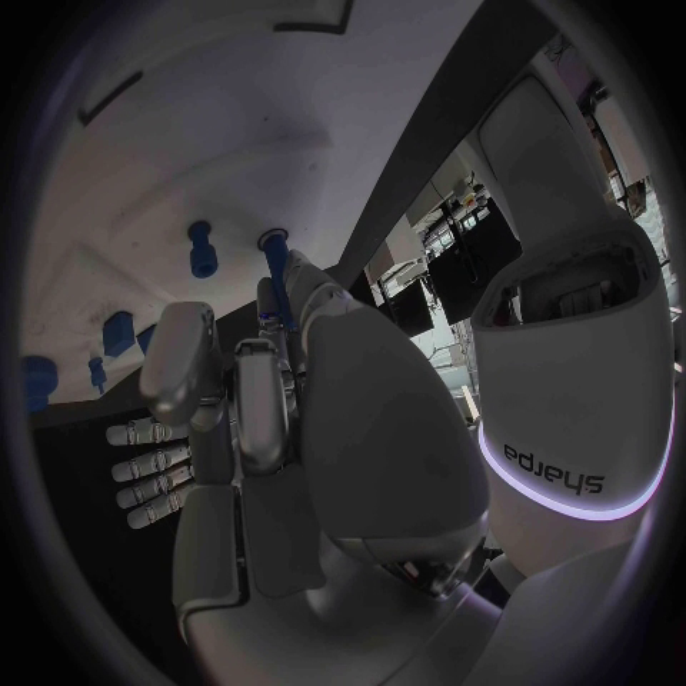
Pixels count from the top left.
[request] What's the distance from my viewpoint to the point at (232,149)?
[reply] The point at (232,149) sits about 5.6 cm away.
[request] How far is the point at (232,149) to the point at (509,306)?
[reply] They're about 27.5 cm apart.
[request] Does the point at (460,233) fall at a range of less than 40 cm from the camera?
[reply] nope
